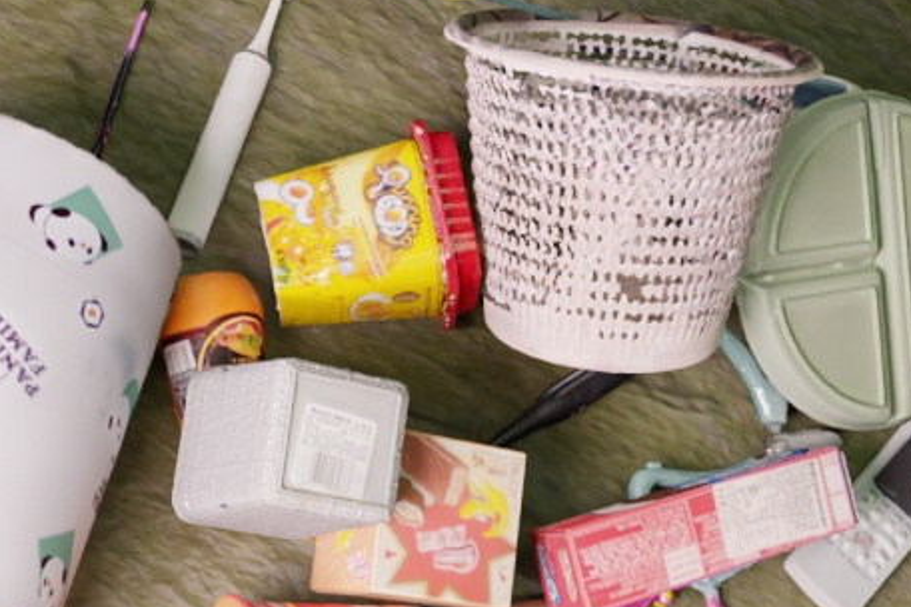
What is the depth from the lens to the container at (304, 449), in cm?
100.4
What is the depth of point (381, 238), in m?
1.08
